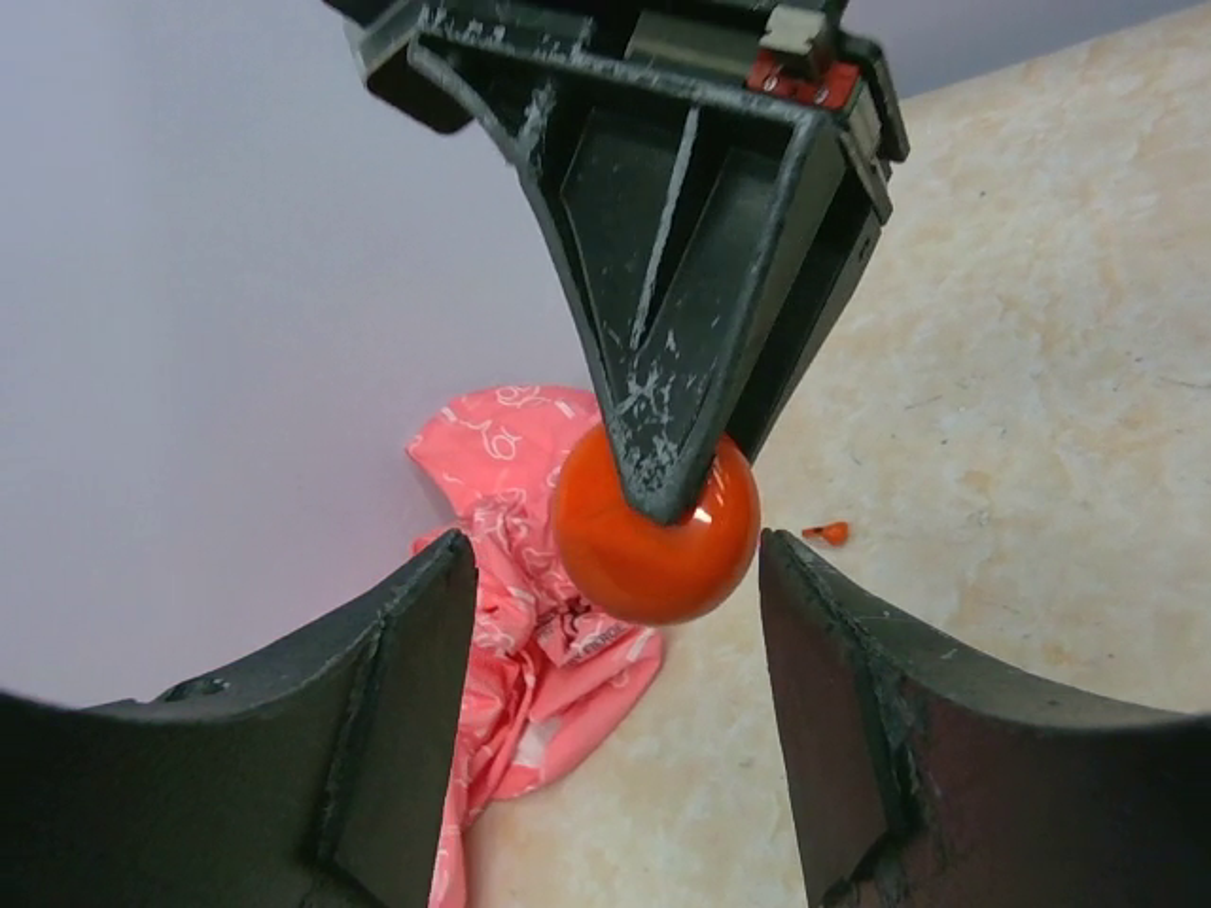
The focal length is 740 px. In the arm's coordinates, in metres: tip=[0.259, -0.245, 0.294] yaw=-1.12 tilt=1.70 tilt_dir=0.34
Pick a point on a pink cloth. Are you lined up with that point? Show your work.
Pink cloth: at (557, 672)
Where the gripper would land if it went straight down: (645, 571)
Error right in the image ≈ -0.252 m
Error up in the image ≈ 0.195 m (as if seen from straight overhead; perspective puts the point's pixel below the landing spot)
Image right, in the arm's axes = (cos(yaw), sin(yaw)) = (cos(-1.12), sin(-1.12)) = (0.436, -0.900)
Image up, in the arm's axes = (-sin(yaw), cos(yaw)) = (0.900, 0.436)
Move = error right · image right + error up · image up = -0.252 · (0.436, -0.900) + 0.195 · (0.900, 0.436) = (0.066, 0.312) m
New position = tip + move = (0.259, -0.245) + (0.066, 0.312) = (0.325, 0.067) m
Distance to move = √(0.066² + 0.312²) = 0.319 m
Lined up (within 0.02 m)? 0.319 ≥ 0.02, so no
